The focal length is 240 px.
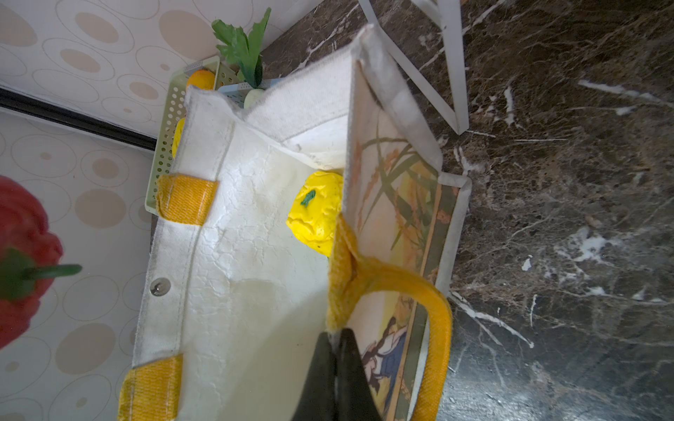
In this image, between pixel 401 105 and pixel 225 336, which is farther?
pixel 225 336

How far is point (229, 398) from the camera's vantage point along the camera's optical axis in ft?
0.68

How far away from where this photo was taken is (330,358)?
0.08 metres

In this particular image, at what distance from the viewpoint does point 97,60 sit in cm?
51.2

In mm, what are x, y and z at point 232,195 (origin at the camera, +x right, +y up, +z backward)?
(-89, 9, -206)

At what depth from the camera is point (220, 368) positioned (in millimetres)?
208

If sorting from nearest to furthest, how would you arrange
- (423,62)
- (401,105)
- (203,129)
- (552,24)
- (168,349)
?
(401,105) < (203,129) < (168,349) < (552,24) < (423,62)

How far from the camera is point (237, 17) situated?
46.1 centimetres

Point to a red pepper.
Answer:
(22, 255)

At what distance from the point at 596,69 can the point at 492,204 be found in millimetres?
141

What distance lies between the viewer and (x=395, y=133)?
5.07 inches

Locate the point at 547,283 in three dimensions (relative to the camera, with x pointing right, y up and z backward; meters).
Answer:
(0.194, -0.066, -0.216)

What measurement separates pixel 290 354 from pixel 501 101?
35.0 centimetres

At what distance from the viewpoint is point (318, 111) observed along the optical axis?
0.394 ft

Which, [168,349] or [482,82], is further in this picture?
[482,82]

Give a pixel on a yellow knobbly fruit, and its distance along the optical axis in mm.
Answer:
(315, 215), 174 mm

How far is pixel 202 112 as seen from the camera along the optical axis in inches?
6.34

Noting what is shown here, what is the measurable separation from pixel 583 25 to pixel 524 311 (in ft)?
0.85

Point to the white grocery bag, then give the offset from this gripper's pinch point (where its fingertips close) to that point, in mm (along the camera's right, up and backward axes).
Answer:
(255, 255), offset (-80, 4, -150)

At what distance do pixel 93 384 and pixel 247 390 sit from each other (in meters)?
0.68
